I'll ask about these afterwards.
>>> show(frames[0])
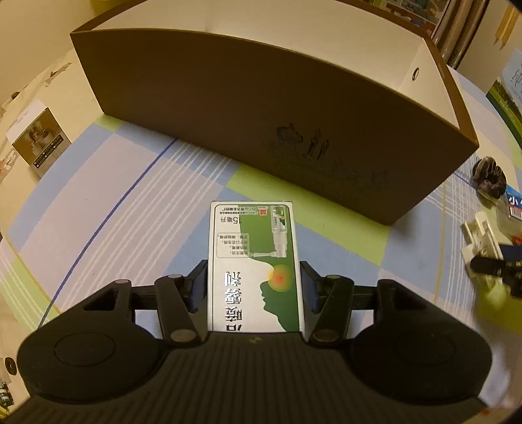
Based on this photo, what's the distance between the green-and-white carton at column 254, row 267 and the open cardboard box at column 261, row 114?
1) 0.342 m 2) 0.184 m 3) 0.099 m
3
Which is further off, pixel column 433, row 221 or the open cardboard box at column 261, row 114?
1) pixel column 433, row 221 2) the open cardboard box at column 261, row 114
1
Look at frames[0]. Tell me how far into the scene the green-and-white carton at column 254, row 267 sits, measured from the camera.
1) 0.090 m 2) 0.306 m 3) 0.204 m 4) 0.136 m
4
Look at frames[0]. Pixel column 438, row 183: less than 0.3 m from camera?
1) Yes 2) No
1
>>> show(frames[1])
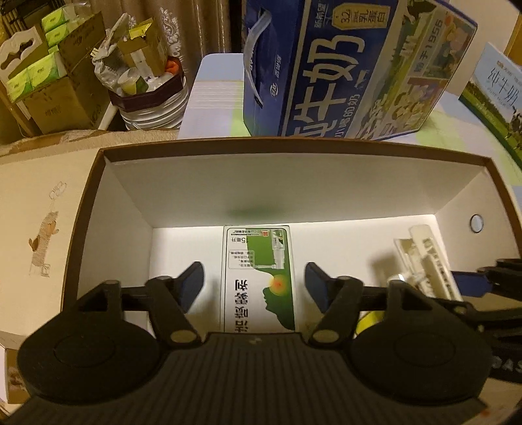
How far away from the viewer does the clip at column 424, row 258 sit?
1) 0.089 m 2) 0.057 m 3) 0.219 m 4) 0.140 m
4
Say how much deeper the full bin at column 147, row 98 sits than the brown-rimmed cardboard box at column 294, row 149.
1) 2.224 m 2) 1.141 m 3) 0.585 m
3
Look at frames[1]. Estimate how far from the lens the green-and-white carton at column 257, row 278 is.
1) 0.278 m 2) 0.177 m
2
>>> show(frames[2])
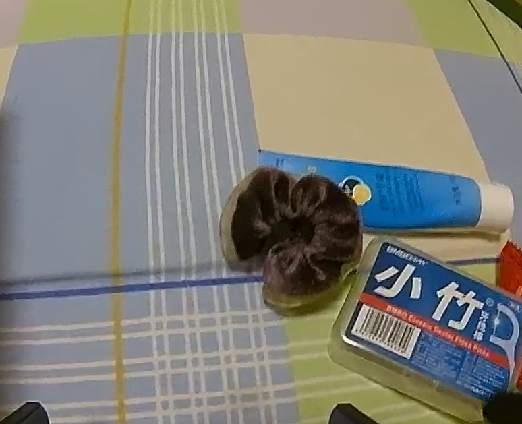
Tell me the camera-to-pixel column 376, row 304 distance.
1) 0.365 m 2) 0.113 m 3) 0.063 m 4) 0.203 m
4
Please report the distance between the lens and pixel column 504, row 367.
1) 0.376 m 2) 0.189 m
2
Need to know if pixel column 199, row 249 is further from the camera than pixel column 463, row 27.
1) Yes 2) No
2
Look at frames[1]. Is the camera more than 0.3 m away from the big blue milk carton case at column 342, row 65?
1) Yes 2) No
2
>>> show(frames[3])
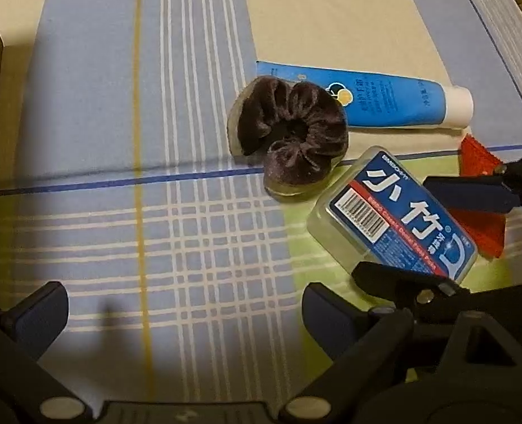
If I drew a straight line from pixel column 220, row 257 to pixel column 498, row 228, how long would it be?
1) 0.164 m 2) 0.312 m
1
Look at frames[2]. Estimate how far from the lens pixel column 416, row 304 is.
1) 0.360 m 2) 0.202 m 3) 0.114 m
2
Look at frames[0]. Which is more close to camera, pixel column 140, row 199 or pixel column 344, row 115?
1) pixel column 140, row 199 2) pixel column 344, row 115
2
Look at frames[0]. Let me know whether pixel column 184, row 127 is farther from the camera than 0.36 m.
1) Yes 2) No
2
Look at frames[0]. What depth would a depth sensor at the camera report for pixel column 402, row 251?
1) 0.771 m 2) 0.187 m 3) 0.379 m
2
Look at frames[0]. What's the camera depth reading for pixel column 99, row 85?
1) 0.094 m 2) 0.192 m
2
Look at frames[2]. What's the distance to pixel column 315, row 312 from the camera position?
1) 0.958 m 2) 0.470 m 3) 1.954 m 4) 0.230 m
4
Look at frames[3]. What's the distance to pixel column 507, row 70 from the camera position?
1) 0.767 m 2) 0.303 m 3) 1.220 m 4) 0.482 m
2
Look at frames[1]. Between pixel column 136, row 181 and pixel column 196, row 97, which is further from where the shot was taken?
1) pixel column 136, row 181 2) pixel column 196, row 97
2
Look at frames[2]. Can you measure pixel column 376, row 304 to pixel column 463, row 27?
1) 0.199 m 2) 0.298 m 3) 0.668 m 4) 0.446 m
2
